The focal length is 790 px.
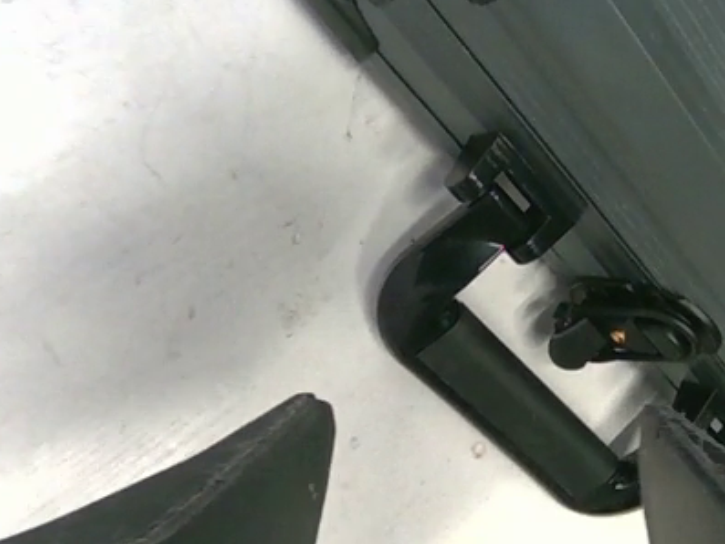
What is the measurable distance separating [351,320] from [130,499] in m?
0.156

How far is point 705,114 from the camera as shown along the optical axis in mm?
176

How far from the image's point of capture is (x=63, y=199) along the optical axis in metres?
0.220

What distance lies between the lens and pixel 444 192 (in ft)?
0.866

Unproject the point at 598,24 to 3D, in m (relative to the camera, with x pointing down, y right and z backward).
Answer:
(-0.053, 0.051, -0.167)

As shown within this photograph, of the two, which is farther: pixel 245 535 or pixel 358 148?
pixel 358 148

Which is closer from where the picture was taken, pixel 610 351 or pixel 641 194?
pixel 641 194

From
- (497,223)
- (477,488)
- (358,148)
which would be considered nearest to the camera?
(497,223)

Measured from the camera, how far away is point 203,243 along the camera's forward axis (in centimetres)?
23.4

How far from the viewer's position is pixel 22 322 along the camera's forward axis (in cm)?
21.7

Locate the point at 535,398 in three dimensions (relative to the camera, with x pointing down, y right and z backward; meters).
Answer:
(0.042, 0.058, -0.254)

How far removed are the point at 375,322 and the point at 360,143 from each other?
56 mm

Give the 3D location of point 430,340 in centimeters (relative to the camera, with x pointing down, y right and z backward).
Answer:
(2.1, 2.1, -24.2)

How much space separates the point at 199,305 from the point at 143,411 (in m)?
0.033

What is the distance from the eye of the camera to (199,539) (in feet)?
0.295

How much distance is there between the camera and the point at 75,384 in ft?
0.729

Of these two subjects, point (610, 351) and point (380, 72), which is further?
point (610, 351)

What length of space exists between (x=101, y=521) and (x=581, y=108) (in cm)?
14.0

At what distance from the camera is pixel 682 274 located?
212 millimetres

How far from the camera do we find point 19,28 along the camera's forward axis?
0.706 ft

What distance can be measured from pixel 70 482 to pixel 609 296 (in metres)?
0.164

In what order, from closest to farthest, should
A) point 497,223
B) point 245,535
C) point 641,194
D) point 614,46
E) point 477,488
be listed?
point 245,535 → point 614,46 → point 641,194 → point 497,223 → point 477,488
